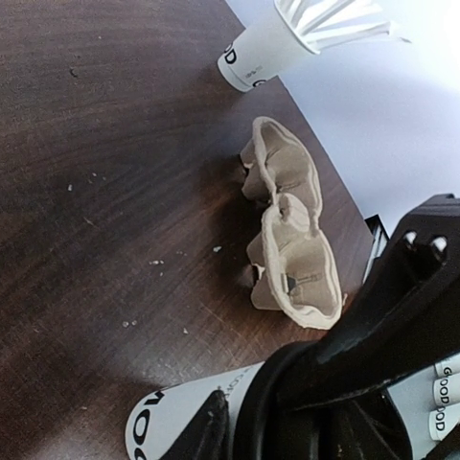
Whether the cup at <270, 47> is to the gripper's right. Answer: no
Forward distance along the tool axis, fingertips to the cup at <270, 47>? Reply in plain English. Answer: Depth-wise, along the approach, the cup at <270, 47> lies in front of the fingers by 33 centimetres.
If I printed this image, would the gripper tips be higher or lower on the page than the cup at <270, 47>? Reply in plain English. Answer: The gripper tips are lower in the image.
